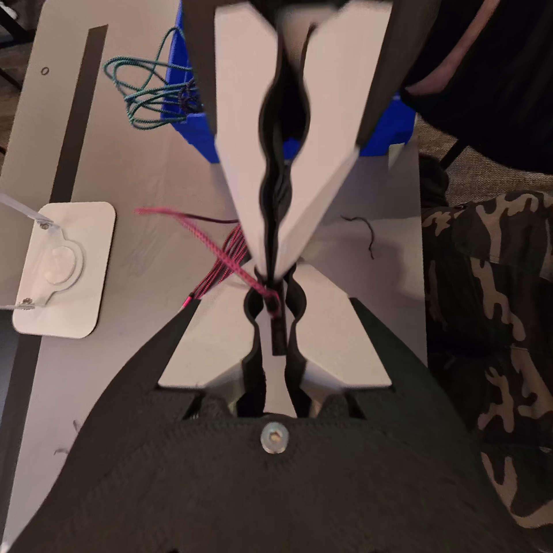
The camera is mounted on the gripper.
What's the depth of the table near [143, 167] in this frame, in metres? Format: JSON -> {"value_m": 0.399}
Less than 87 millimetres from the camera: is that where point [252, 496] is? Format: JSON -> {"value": true}
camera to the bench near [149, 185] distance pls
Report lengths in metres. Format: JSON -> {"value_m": 0.391}
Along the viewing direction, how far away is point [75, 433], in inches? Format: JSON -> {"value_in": 13.5}
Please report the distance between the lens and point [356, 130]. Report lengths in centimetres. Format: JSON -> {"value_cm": 8.4}
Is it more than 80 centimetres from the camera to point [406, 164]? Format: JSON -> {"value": false}
